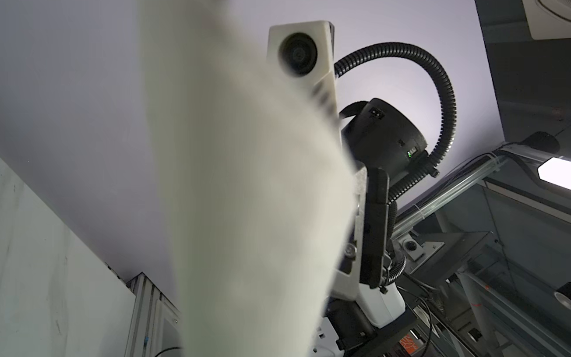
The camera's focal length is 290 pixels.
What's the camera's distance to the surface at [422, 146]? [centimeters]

25.5

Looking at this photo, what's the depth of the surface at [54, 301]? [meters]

0.401

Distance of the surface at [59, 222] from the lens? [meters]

0.492

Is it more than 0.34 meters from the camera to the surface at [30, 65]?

yes

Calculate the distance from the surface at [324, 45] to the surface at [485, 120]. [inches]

31.2

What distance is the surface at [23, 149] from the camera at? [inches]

19.5

